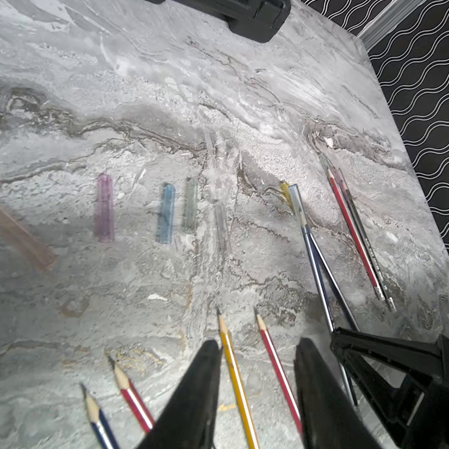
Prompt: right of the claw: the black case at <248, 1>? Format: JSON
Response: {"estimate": false}

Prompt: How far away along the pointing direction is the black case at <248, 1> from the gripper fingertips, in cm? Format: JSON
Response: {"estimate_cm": 33}

